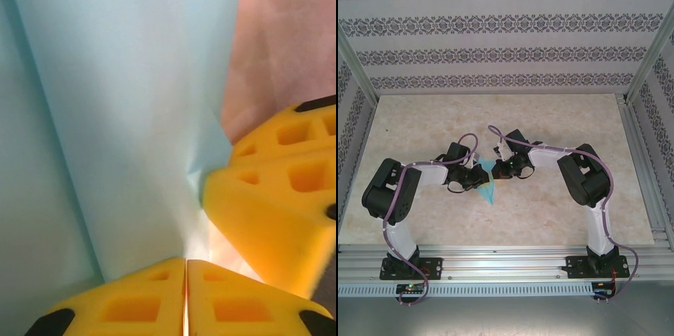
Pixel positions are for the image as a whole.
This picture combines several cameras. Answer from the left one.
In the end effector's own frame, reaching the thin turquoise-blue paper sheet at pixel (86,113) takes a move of two centimetres left, five centimetres up and one centimetre back.
